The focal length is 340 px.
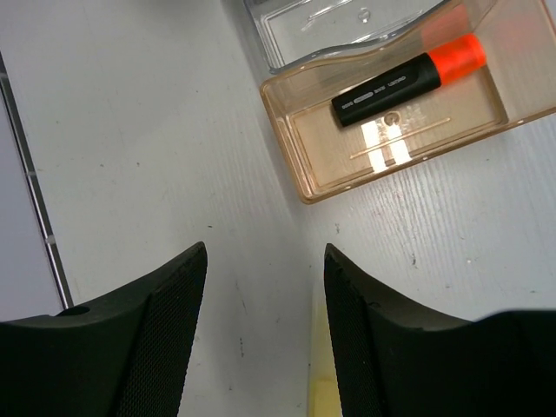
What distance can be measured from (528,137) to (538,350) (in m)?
0.267

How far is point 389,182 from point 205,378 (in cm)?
22.1

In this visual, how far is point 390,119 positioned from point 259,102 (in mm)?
102

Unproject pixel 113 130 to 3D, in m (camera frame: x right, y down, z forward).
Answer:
(-0.144, -0.072, 0.295)

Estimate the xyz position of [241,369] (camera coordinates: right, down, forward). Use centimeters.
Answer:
(-3.1, 12.9, 28.1)

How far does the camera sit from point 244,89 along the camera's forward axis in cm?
27.4

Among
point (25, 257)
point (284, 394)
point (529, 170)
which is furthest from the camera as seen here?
point (25, 257)

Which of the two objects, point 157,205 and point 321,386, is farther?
point 157,205

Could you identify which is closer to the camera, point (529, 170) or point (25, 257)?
point (529, 170)

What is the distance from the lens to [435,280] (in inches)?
9.97

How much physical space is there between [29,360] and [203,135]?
9.80 inches

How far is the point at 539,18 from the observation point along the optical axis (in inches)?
7.33

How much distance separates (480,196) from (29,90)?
39.4 cm

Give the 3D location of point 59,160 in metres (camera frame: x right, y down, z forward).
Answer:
(-0.198, -0.048, 0.305)

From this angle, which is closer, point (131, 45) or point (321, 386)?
point (321, 386)

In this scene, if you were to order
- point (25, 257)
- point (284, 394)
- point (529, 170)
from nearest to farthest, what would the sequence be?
point (529, 170), point (284, 394), point (25, 257)

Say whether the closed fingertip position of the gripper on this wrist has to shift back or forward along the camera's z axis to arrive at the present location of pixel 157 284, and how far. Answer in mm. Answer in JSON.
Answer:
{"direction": "back", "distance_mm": 51}

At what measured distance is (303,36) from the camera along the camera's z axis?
0.265 meters

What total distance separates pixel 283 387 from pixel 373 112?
22.5cm

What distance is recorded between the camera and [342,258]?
0.422 feet

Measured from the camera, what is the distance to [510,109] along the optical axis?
0.785 ft

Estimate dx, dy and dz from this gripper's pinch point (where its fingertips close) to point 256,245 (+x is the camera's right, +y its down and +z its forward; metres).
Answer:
(-0.011, 0.009, 0.126)

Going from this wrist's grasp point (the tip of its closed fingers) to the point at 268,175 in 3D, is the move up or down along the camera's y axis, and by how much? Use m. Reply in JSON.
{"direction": "up", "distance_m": 0.047}

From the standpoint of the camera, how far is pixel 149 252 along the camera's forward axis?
29.2 centimetres

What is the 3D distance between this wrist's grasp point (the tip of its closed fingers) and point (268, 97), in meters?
0.106

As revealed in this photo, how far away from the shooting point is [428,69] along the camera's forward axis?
0.761 feet

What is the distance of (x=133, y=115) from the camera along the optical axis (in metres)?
0.291
